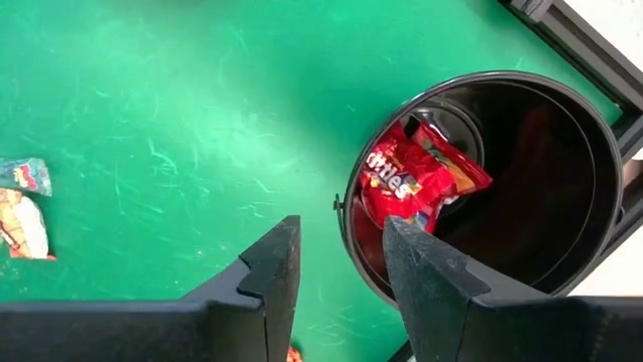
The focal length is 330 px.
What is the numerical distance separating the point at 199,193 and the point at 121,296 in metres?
0.14

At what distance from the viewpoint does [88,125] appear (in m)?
0.28

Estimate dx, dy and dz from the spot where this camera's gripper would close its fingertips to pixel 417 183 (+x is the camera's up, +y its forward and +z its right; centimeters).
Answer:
(1.5, 12.8, 5.9)

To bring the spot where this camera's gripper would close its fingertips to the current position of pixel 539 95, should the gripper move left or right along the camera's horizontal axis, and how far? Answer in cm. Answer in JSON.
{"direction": "right", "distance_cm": 10.4}

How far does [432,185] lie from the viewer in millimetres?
232

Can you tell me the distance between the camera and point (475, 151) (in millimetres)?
279

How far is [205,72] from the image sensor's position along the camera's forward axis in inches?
10.48

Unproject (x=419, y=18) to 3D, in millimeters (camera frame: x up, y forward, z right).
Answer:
(126, 254, 77)

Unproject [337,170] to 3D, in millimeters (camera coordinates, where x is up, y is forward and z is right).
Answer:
(8, 287, 14)

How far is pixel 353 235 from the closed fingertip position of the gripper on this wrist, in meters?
0.07

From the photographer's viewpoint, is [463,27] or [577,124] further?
[463,27]

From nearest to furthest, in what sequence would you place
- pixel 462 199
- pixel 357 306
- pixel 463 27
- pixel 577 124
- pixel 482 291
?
pixel 482 291
pixel 577 124
pixel 463 27
pixel 462 199
pixel 357 306

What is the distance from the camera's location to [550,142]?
0.671ft

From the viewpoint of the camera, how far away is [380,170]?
251 mm

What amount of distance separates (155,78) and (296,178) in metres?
0.14

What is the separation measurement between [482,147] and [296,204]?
16.9 cm

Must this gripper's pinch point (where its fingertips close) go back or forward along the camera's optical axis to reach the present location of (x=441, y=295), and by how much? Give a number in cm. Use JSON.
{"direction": "back", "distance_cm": 4.1}

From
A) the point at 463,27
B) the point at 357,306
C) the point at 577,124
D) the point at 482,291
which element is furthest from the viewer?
the point at 357,306

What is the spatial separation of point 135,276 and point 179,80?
194mm

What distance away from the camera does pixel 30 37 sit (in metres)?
0.26

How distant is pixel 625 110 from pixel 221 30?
33.9cm

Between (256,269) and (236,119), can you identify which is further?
(236,119)

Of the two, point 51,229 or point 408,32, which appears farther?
point 51,229

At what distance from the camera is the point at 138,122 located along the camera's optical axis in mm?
277

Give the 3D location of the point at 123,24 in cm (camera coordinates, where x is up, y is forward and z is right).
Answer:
(12.3, 25.7, -15.8)

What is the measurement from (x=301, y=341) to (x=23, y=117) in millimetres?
328

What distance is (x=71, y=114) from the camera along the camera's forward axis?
276mm
